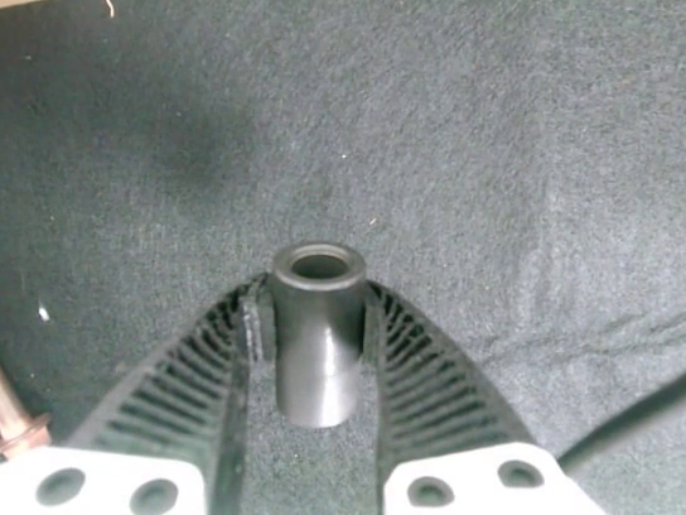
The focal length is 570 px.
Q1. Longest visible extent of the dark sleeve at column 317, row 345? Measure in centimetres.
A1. 4.1

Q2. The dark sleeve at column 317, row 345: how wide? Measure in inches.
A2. 0.7

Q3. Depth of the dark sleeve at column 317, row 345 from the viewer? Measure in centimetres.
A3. 11.8

